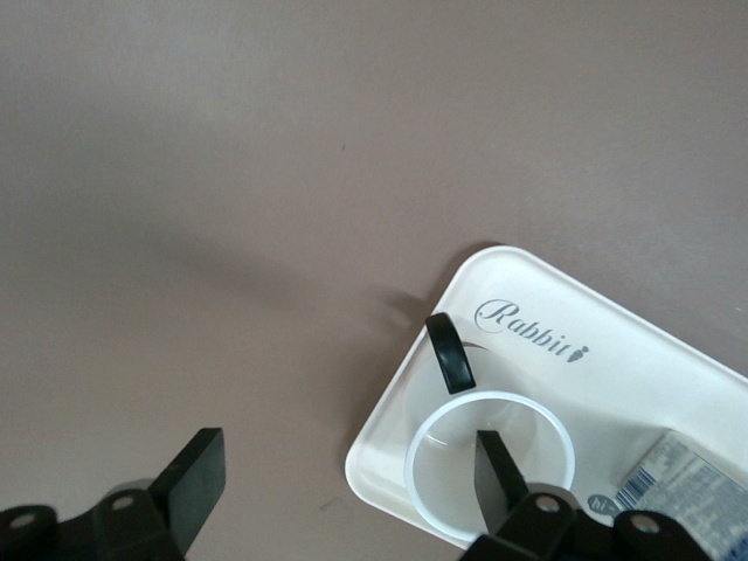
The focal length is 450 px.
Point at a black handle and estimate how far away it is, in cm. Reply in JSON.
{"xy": [445, 339], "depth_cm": 25.5}
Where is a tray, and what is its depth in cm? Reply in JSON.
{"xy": [622, 382], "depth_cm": 33.2}
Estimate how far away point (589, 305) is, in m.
0.32
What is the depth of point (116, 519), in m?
0.10
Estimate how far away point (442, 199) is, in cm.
30.7
